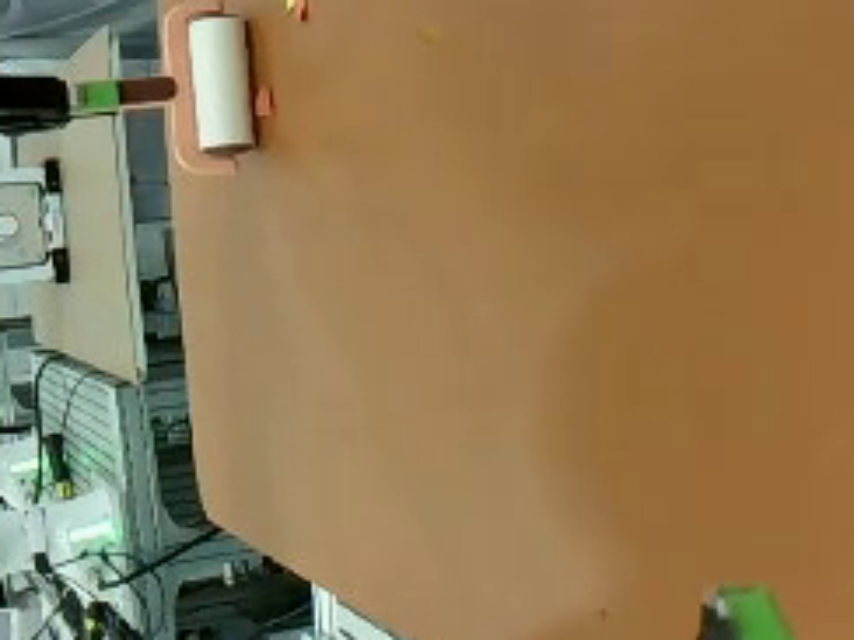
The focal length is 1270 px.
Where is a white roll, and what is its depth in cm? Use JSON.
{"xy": [215, 36], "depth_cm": 94.9}
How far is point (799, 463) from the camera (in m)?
0.46
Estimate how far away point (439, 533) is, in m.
0.76
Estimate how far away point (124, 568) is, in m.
2.33
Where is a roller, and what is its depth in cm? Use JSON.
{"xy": [215, 110], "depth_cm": 95.3}
